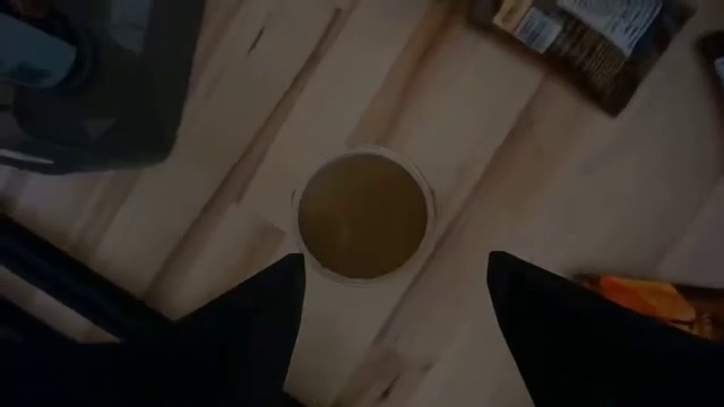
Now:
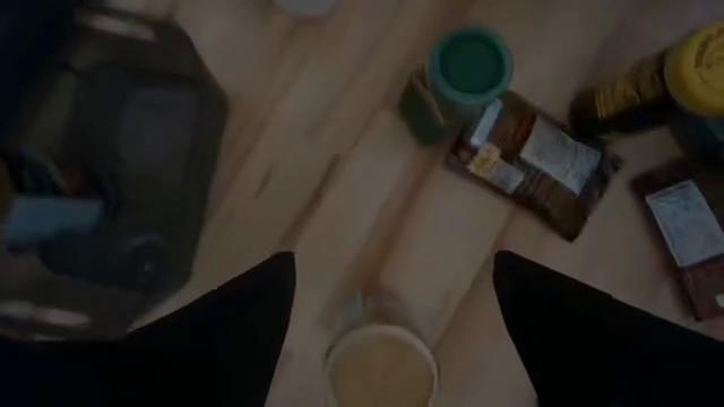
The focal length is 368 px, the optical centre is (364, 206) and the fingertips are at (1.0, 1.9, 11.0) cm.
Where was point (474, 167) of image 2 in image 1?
[501, 19]
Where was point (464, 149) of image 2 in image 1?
out of view
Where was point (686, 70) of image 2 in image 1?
out of view
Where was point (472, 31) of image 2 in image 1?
out of view
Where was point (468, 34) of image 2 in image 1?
out of view
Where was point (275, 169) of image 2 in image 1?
[268, 25]
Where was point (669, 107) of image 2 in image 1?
out of view
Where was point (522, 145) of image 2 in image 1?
out of view
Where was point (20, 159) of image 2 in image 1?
out of view
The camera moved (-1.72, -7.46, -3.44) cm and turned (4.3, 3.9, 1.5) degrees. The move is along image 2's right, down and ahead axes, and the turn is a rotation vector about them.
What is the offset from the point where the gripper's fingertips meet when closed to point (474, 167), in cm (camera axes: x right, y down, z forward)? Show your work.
In image 1: (501, 19)
Lens distortion: small
Corrected for the turn = (501, 19) rotated by (-4.3, -3.9, -1.5) degrees = (465, 53)
Disparity in y = 53 − 167 = -114 px
Pixels from centre = 53 − 206 = -153 px
Depth = (focal length × move down − pixels from centre × move ahead) ÷ disparity = (368 × (-7.46) − (-153) × (-3.44)) ÷ (-114) = (-2745.28 − 526.32) ÷ (-114) = -3271.6 ÷ (-114) = 28.7 cm
Right of the camera = (x − centre x) × depth ÷ focal length = (474 − 364) × 28.7 ÷ 368 = 8.6 cm
Down from the camera = (y − centre y) × depth ÷ focal length = (167 − 206) × 28.7 ÷ 368 = -3.0 cm
From the fingertips = (right, down, depth) − fingertips = (8.6, -3.0, 28.7) − (1.0, 1.9, 11.0) = (7.6, -4.9, 17.7) cm
Between the fingers? no
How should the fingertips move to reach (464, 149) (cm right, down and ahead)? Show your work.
In image 1: out of view, so can't triangulate
Depth ≈ 28.4 cm
Right of the camera = (x − centre x) × depth ÷ focal length = (464 − 364) × 28.4 ÷ 368 = 7.7 cm
Down from the camera = (y − centre y) × depth ÷ focal length = (149 − 206) × 28.4 ÷ 368 = -4.4 cm
From the fingertips = (right, down, depth) − fingertips = (7.7, -4.4, 28.4) − (1.0, 1.9, 11.0) = (6.7, -6.3, 17.4) cm
Between the fingers? no
